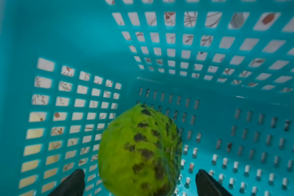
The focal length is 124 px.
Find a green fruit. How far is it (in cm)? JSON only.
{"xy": [140, 155], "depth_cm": 7.5}
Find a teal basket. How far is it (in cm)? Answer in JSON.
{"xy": [79, 36], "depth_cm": 8.5}
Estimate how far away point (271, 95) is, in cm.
10.2
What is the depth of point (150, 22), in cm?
7.4
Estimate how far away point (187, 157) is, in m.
0.130
